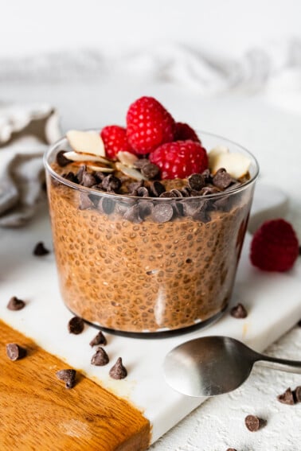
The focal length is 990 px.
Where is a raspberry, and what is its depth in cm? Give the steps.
Pixel: (180, 159)
Edge pixels: (150, 160), (207, 157)
Size in the image = √((207 - 150)² + (160 - 157)²) = 57 px
True size ≈ 2.3 cm
Depth = focal length · true size / size in the image = 990 · 2.3 / 57 = 39.9 cm
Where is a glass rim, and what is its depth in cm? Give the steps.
Pixel: (153, 199)
Edge pixels: (48, 172), (256, 176)
Size in the image = √((256 - 48)² + (176 - 172)²) = 208 px
True size ≈ 8.3 cm
Depth = focal length · true size / size in the image = 990 · 8.3 / 208 = 39.5 cm
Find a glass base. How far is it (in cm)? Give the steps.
Pixel: (159, 332)
Edge pixels: (75, 315), (223, 313)
Size in the image = √((223 - 75)² + (315 - 313)²) = 148 px
True size ≈ 6.1 cm
Depth = focal length · true size / size in the image = 990 · 6.1 / 148 = 40.8 cm
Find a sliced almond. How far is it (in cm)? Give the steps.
Pixel: (85, 157)
Edge pixels: (64, 154), (111, 162)
Size in the image = √((111 - 64)² + (162 - 154)²) = 48 px
True size ≈ 2.0 cm
Depth = focal length · true size / size in the image = 990 · 2.0 / 48 = 41.2 cm
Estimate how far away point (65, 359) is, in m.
0.39
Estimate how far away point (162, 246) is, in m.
0.38
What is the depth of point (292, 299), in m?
0.43
